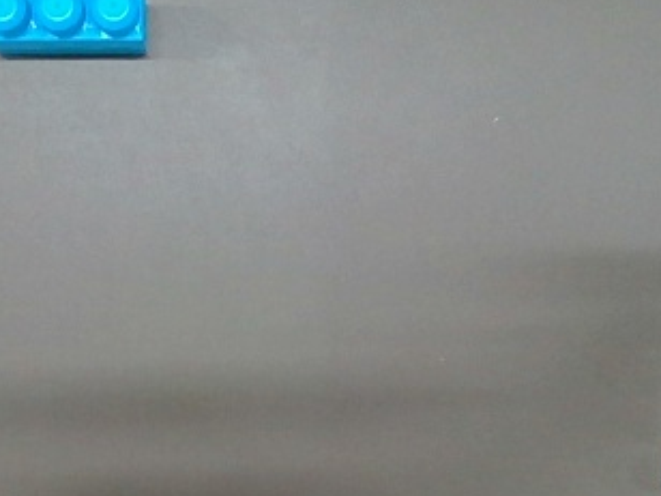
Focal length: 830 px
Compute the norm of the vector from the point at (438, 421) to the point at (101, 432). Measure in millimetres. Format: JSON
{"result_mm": 224}

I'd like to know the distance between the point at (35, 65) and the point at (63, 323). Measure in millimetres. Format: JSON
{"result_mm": 165}

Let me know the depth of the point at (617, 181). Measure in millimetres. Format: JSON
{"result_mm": 579}

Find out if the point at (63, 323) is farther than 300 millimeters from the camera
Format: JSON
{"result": true}

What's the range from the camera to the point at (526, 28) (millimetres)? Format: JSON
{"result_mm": 564}

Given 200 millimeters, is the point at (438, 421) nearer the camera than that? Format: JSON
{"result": false}

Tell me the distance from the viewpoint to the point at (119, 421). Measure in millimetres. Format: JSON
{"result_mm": 528}

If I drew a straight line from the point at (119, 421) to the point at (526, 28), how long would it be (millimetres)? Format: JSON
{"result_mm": 364}

